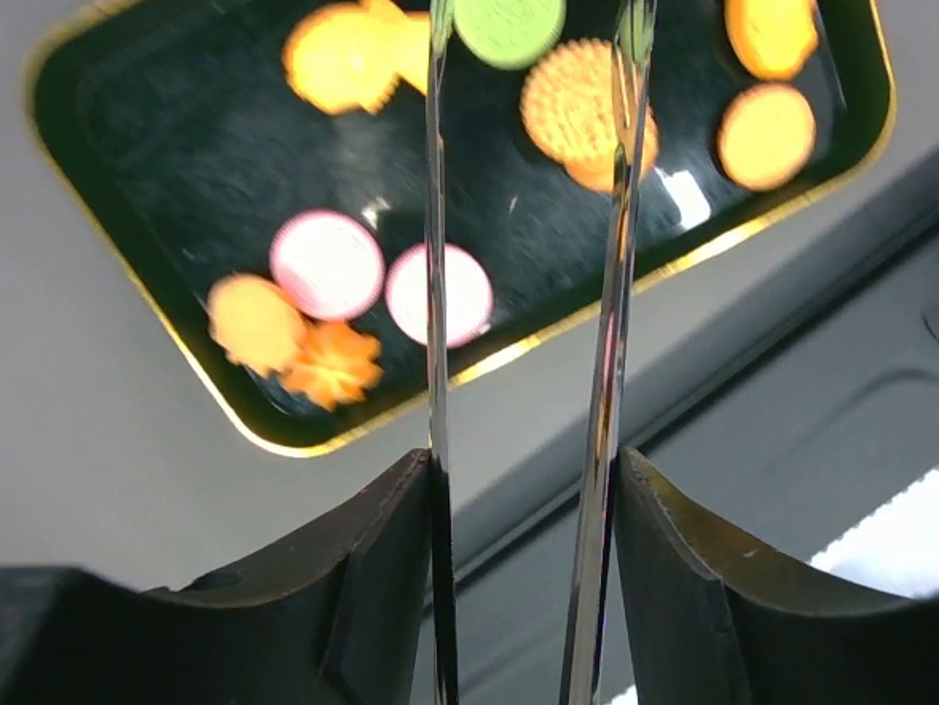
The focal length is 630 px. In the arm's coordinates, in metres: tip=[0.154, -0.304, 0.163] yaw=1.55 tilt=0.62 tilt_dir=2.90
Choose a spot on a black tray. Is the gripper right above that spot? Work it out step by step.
Black tray: pixel (171, 120)
Spot straight below the gripper: (479, 348)
Gap right in the picture ≈ -0.120 m
Gap up in the picture ≈ 0.096 m
Picture right, in the arm's axes = (cos(yaw), sin(yaw)) = (cos(1.55), sin(1.55)) = (0.021, 1.000)
Picture up, in the arm's axes = (-sin(yaw), cos(yaw)) = (-1.000, 0.021)
Move = gap right × picture right + gap up × picture up = -0.120 × (0.021, 1.000) + 0.096 × (-1.000, 0.021) = (-0.099, -0.118) m
New position = tip + move = (0.154, -0.304) + (-0.099, -0.118) = (0.055, -0.422) m
Distance to move = √((-0.099)² + (-0.118)²) = 0.154 m
Lined up (within 0.02 m)? 0.154 ≥ 0.02, so no
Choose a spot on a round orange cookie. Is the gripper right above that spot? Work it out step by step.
Round orange cookie: pixel (335, 367)
Spot straight below the gripper: (479, 348)
Gap right in the picture ≈ -0.064 m
Gap up in the picture ≈ -0.006 m
Picture right, in the arm's axes = (cos(yaw), sin(yaw)) = (cos(1.55), sin(1.55)) = (0.021, 1.000)
Picture up, in the arm's axes = (-sin(yaw), cos(yaw)) = (-1.000, 0.021)
Move = gap right × picture right + gap up × picture up = -0.064 × (0.021, 1.000) + (-0.006) × (-1.000, 0.021) = (0.005, -0.064) m
New position = tip + move = (0.154, -0.304) + (0.005, -0.064) = (0.159, -0.368) m
Distance to move = √(0.005² + (-0.064)²) = 0.064 m
Lined up (within 0.02 m)? 0.064 ≥ 0.02, so no
